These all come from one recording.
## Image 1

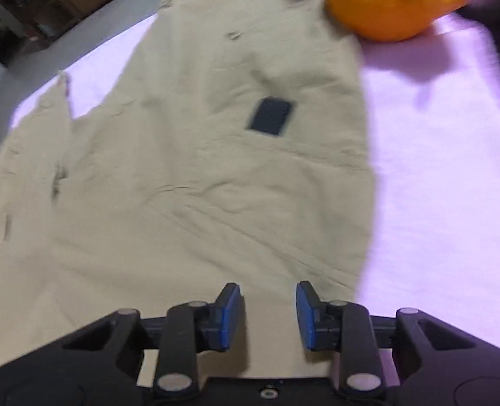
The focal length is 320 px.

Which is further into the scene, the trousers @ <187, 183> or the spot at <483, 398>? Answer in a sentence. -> Checking the trousers @ <187, 183> against the spot at <483, 398>, the farther from the camera turns out to be the trousers @ <187, 183>.
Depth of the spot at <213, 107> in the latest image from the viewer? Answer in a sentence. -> The depth of the spot at <213, 107> in the latest image is 23.2 cm.
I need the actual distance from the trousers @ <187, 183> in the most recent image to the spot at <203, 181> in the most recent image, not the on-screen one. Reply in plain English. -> Straight-line distance, the trousers @ <187, 183> in the most recent image to the spot at <203, 181> in the most recent image: 1.3 cm.
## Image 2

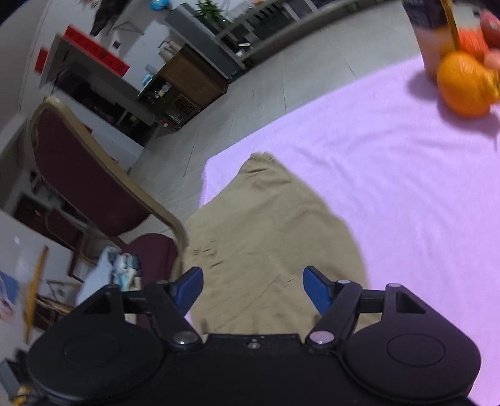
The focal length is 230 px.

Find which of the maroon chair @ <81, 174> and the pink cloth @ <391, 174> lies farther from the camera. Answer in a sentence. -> Of the maroon chair @ <81, 174> and the pink cloth @ <391, 174>, the more distant from the viewpoint is the maroon chair.
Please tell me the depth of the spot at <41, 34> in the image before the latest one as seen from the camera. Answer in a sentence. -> In camera coordinates, the spot at <41, 34> in the image before the latest one has a depth of 179.0 cm.
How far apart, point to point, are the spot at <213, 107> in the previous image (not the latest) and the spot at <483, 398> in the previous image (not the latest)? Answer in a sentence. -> The segment joining the spot at <213, 107> in the previous image (not the latest) and the spot at <483, 398> in the previous image (not the latest) has a length of 23.1 cm.
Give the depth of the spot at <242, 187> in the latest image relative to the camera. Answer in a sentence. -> From the lens, the spot at <242, 187> in the latest image is about 43.5 cm away.
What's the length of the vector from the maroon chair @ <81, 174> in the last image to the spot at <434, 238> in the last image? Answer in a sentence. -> The Euclidean distance from the maroon chair @ <81, 174> in the last image to the spot at <434, 238> in the last image measures 68.9 cm.
